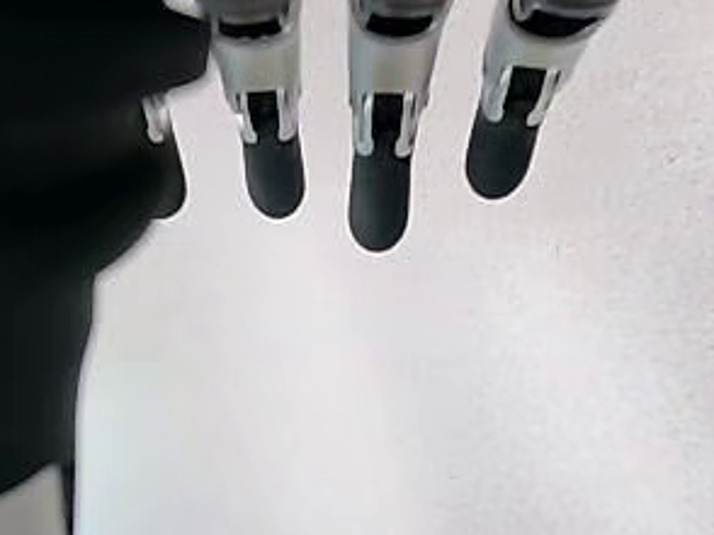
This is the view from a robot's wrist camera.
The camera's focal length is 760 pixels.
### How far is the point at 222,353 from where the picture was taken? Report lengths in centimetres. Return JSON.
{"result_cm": 108.7}

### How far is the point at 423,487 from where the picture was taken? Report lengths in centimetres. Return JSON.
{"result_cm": 81.0}

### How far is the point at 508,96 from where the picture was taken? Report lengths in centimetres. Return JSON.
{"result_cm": 15.6}

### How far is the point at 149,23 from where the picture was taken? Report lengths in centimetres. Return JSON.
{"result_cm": 6.4}

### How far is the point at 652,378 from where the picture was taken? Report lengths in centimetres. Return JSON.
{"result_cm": 67.5}

